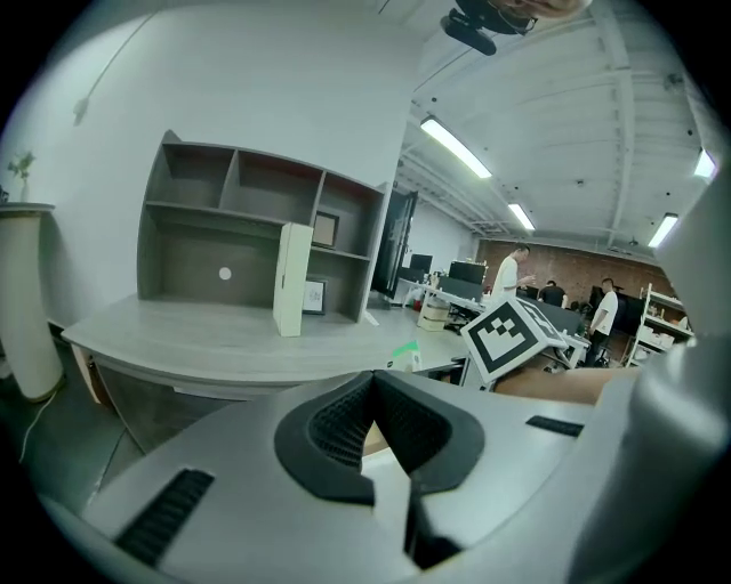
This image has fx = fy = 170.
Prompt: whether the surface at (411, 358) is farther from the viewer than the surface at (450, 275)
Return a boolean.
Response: False

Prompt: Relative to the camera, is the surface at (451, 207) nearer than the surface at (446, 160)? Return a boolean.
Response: False

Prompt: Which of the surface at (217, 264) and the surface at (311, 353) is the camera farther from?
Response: surface at (217, 264)

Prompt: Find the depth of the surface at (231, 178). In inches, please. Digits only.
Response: 16.4

